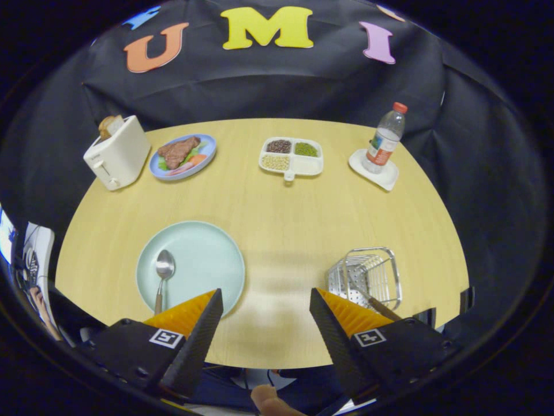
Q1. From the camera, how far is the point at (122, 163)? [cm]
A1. 33.4 centimeters

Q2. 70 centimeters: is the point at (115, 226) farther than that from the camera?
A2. No

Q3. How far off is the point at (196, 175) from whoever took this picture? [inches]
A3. 17.2 inches

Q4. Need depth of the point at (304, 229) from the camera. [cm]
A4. 34.0 centimeters

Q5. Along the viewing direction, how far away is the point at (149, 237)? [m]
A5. 0.317 meters

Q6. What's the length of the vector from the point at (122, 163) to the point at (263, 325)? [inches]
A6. 20.3 inches

